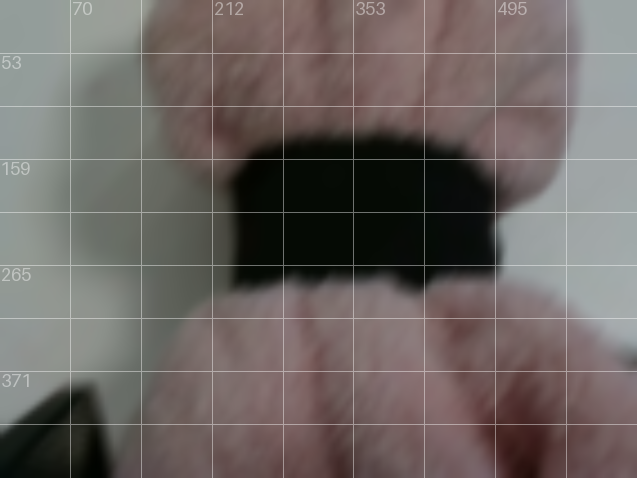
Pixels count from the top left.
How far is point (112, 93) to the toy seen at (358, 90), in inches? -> 4.2
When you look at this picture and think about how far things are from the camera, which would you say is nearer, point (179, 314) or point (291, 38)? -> point (291, 38)
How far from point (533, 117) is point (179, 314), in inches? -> 4.0
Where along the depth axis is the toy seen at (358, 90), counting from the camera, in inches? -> 4.3
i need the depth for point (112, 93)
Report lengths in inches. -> 7.4
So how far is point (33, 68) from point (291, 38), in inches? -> 4.6
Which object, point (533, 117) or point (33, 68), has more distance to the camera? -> point (33, 68)
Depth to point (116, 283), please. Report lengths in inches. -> 6.5
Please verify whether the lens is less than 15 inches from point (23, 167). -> yes
